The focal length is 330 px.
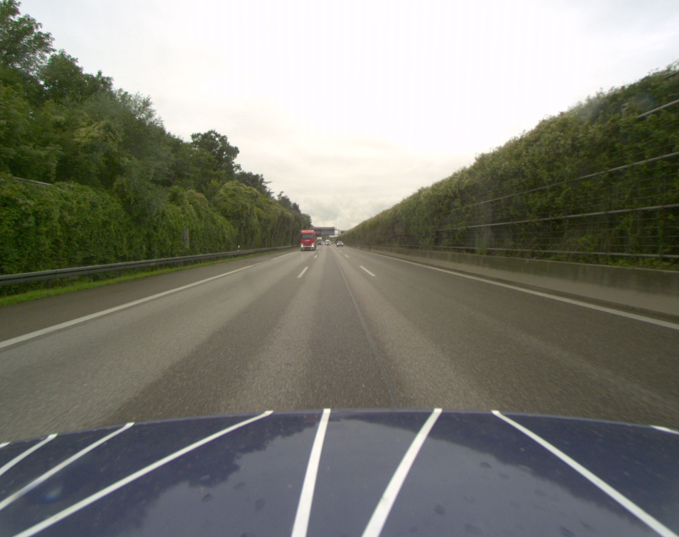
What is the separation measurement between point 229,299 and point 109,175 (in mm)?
16406

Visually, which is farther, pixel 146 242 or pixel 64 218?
pixel 146 242

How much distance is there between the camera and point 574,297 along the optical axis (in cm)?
824

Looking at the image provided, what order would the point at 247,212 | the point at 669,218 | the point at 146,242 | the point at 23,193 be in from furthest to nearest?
the point at 247,212 > the point at 146,242 > the point at 23,193 > the point at 669,218

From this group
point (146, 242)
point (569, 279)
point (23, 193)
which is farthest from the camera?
point (146, 242)

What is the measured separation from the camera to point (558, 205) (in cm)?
948

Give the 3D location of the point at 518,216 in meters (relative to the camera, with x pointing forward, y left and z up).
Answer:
(11.72, -6.28, 1.88)

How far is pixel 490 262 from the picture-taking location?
12.8 m

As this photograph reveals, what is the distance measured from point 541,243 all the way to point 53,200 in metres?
18.2

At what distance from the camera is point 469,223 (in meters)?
16.0

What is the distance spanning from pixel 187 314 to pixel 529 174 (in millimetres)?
10737

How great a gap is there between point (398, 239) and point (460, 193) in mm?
15506

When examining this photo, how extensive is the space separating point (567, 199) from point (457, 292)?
13.2 feet

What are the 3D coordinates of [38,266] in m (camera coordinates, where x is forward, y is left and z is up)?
(12.76, 12.12, 0.12)

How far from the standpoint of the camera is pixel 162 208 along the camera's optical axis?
20.9 meters

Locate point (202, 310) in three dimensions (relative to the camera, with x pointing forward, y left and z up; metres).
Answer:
(8.28, 3.48, -1.05)

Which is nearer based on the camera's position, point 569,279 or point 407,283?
point 569,279

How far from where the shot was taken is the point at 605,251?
28.0 feet

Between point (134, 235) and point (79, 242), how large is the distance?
12.8 feet

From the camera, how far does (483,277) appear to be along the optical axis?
12.8m

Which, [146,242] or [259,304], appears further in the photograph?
[146,242]

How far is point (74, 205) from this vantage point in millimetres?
13645

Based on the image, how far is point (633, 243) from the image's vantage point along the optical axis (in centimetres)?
746
